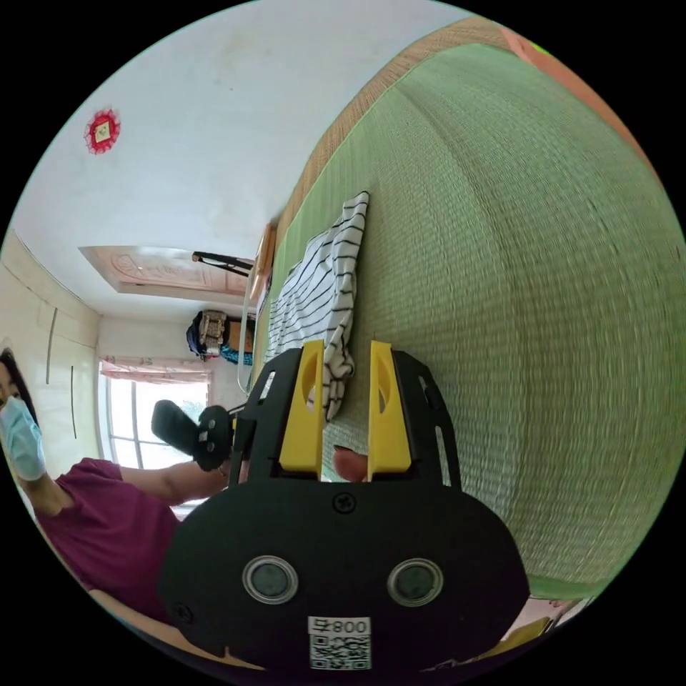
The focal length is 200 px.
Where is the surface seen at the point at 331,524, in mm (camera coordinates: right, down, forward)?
(-4, 44, 40)

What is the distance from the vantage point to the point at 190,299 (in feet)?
6.549

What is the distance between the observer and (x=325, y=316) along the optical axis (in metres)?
0.314

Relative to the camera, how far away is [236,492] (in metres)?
0.045

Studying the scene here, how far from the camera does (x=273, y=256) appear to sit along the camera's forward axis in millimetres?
1022

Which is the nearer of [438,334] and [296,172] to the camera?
[438,334]

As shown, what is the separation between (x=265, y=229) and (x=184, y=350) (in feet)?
9.449

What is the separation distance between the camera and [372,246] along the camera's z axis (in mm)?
245

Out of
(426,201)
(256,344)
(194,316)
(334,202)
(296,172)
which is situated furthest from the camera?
(194,316)

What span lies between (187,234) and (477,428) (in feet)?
5.478

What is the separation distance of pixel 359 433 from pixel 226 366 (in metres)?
3.532

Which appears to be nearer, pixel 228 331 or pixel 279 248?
pixel 279 248

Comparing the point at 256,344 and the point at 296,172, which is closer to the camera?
the point at 296,172

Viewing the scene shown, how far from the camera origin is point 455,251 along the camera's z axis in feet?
0.463

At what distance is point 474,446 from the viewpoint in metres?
0.112

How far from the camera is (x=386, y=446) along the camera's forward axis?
0.066 metres

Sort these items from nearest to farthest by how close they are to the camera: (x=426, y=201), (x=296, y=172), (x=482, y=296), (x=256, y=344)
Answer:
(x=482, y=296) → (x=426, y=201) → (x=296, y=172) → (x=256, y=344)

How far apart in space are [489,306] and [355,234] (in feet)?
0.701

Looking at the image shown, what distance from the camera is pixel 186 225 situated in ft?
2.899

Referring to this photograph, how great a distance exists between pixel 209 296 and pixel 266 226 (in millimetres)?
1607

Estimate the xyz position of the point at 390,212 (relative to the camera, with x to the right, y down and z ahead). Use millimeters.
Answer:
(55, -175, 217)

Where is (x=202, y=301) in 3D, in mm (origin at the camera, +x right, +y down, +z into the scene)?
(-1815, -616, 2105)

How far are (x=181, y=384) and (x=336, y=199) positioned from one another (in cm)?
379.6
